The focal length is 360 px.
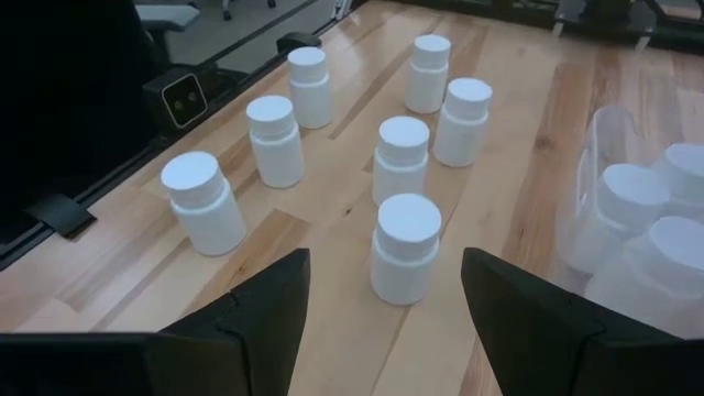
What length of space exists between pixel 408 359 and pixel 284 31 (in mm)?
2674

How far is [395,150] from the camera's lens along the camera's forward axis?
246mm

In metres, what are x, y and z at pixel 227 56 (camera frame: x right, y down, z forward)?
(-0.798, -0.916, 2.267)

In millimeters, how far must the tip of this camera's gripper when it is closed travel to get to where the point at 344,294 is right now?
144

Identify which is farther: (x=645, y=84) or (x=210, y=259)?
(x=645, y=84)

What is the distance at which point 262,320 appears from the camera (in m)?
0.067

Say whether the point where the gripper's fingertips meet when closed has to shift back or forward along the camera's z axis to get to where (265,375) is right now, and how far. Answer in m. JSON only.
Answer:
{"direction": "back", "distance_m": 0.040}

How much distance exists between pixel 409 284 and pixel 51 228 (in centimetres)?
28.0

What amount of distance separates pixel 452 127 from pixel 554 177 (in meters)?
0.108

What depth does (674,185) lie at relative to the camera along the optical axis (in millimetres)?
225

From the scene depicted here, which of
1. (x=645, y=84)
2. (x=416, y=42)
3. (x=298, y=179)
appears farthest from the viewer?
(x=645, y=84)

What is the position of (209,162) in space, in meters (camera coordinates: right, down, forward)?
(-0.093, -0.025, 0.233)

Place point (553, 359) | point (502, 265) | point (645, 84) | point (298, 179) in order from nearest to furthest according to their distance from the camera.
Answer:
point (553, 359) < point (502, 265) < point (298, 179) < point (645, 84)

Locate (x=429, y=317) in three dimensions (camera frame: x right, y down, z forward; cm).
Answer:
(5.0, 7.6, 23.4)

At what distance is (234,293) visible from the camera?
75mm

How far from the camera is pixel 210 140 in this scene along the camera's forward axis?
1.180 ft

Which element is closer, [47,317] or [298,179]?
[47,317]

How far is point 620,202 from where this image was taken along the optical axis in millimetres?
203

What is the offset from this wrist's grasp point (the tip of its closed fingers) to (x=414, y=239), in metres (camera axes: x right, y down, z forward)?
(0.022, 0.002, 0.080)

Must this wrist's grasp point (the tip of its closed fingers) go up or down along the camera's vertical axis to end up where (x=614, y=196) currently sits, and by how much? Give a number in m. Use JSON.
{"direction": "up", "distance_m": 0.021}

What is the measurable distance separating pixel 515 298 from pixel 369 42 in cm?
49.6

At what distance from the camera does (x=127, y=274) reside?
0.257m

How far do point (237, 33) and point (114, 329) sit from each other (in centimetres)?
266.0

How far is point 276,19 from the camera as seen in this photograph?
264.1 centimetres

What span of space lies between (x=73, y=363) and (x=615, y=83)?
54.6 centimetres

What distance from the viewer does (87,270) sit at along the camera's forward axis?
0.849 feet
